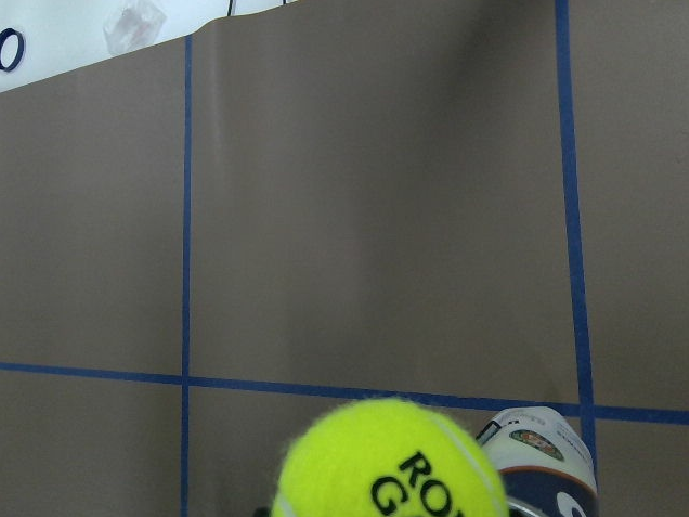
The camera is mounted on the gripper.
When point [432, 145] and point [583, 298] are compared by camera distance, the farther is point [432, 145].
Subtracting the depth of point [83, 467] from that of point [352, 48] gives -5 in.
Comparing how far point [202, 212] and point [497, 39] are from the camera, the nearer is point [497, 39].
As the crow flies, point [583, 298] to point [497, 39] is 9 in.
